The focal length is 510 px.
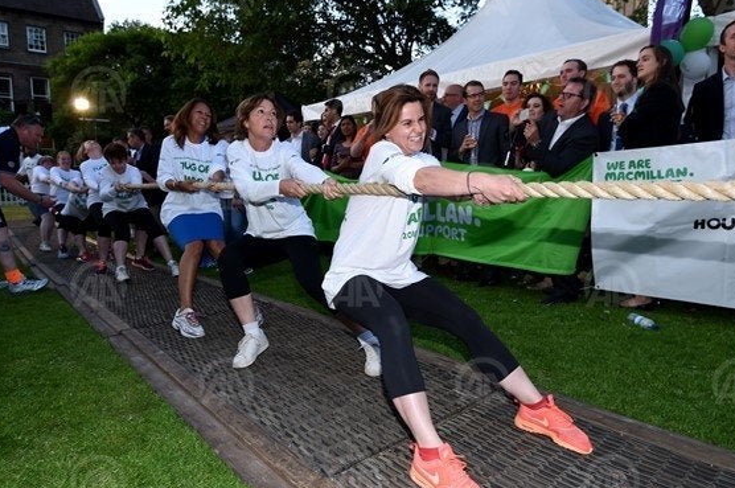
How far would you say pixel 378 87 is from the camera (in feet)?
33.9

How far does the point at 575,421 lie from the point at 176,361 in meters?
2.82

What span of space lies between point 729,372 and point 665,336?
27.9 inches

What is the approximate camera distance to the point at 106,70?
105 ft

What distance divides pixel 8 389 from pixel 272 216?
2150mm

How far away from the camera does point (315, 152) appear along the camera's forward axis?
9264mm

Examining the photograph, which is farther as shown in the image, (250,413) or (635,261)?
(635,261)

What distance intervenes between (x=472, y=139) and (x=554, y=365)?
3.33m

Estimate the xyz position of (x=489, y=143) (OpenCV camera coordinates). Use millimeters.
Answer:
(1497, -1235, 6309)

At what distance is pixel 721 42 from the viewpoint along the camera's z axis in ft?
16.6

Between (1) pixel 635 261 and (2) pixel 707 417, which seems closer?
(2) pixel 707 417

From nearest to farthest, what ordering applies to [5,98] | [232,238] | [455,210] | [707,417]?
[707,417] < [455,210] < [232,238] < [5,98]

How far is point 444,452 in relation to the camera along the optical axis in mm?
2327

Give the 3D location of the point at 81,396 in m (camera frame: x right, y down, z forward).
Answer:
(-1.87, 0.99, 3.29)

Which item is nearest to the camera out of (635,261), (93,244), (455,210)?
(635,261)

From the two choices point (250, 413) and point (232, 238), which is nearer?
point (250, 413)

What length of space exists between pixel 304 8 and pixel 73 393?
56.5ft

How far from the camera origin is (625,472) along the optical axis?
2.49 m

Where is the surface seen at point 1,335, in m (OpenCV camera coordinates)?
(-3.37, 0.84, 4.62)

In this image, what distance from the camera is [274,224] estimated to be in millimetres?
3830

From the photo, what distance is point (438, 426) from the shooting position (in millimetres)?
2968

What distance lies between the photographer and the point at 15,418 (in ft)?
9.79

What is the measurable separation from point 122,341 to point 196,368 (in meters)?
1.03
